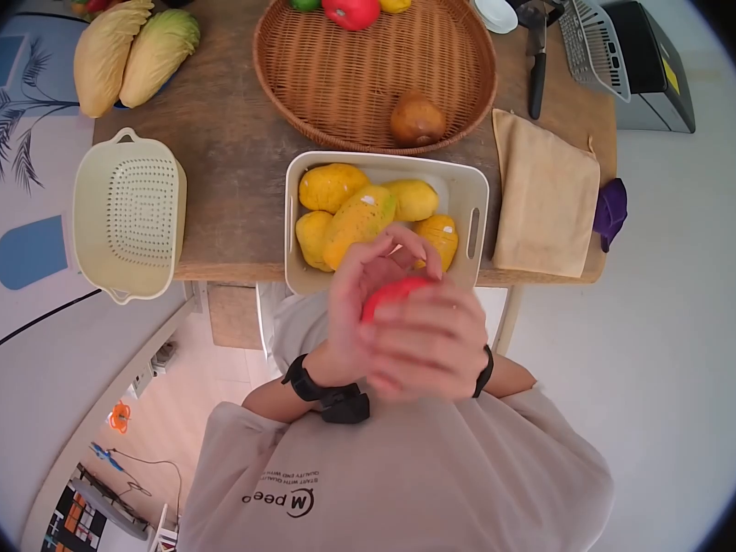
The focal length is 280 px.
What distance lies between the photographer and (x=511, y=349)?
140.8 centimetres

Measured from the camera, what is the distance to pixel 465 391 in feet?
0.634

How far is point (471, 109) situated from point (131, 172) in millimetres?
558

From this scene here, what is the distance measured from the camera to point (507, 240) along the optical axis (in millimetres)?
435

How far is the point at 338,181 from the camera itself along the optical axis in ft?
1.057

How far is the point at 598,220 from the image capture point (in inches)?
17.76

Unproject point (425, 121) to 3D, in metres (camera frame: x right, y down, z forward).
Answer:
(0.071, -0.188, 0.305)

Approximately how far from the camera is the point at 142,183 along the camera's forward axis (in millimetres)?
329

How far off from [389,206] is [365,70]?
22.3 centimetres

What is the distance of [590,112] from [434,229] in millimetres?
460

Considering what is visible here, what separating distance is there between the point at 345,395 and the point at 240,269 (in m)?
0.251

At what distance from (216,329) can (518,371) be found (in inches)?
45.87

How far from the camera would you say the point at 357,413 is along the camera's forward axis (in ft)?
0.882

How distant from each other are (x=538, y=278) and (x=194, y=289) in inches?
53.06

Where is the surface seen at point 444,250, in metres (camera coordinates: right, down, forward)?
(0.105, -0.035, 0.378)

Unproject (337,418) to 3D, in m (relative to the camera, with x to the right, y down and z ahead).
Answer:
(-0.033, 0.160, 0.288)

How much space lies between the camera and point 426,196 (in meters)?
0.338

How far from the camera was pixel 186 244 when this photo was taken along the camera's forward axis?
1.204ft
